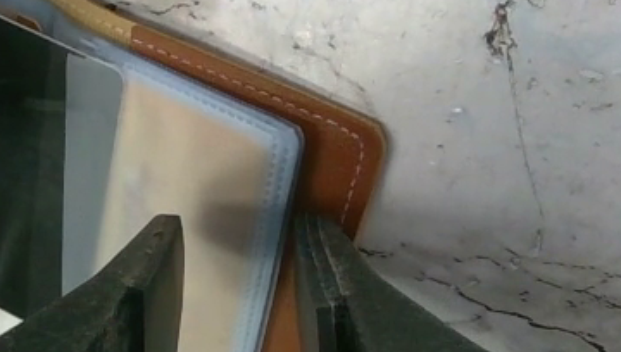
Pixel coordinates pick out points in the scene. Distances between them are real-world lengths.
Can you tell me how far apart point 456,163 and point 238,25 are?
4.9 centimetres

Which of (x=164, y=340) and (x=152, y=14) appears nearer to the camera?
(x=164, y=340)

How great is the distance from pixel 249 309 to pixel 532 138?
7.5cm

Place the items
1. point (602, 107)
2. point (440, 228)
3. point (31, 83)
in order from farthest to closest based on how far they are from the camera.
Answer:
point (31, 83)
point (440, 228)
point (602, 107)

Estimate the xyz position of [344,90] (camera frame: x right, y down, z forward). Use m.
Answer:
(0.006, -0.016, 0.139)

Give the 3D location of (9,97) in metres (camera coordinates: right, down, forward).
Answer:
(-0.072, -0.019, 0.173)

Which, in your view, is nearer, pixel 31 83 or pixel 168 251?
pixel 168 251

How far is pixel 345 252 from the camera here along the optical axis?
11.9 cm

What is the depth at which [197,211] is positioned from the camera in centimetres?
16.4

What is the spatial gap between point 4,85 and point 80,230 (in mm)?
40

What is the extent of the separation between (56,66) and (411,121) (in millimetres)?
84

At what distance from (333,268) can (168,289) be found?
0.099 ft

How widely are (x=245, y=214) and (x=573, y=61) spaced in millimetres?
73

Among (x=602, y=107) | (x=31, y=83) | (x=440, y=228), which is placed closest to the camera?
(x=602, y=107)

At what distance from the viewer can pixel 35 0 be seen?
0.548 ft

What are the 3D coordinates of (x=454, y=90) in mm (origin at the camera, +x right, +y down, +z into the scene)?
(24, -15, 128)

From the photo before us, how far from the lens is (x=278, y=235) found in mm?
156

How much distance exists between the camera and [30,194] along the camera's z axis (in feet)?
0.61

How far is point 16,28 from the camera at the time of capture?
165 mm

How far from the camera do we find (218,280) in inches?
6.63

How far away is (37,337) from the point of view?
85 mm

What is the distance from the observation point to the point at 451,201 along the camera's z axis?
0.14 metres

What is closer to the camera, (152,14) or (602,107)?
(602,107)
